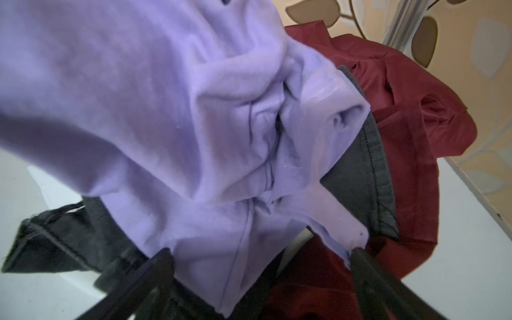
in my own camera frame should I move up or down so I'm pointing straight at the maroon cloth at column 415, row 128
up
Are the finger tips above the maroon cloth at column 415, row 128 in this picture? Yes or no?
no
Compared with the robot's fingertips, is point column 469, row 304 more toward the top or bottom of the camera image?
bottom
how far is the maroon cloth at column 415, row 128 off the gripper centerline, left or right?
14.7 centimeters right
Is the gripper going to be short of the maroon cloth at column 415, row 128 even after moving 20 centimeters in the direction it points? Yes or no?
no
